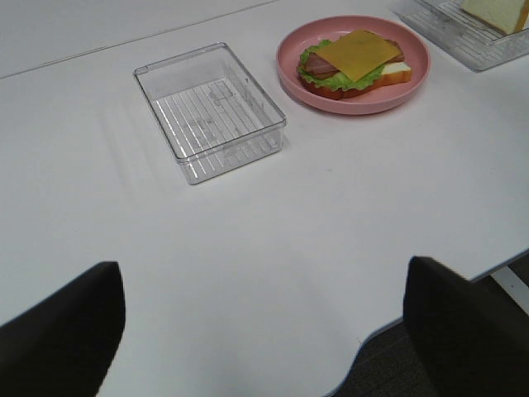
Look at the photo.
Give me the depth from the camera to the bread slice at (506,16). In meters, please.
It's about 0.610 meters away.
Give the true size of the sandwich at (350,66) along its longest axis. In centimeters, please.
Probably 14.4 centimeters.
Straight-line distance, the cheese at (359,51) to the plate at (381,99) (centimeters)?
It's about 7.6 centimeters.
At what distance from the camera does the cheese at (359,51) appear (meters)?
Looks like 0.558 meters.
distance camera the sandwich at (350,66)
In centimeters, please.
Around 53.9 centimeters.
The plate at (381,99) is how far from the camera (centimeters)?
Maybe 53.9 centimeters.
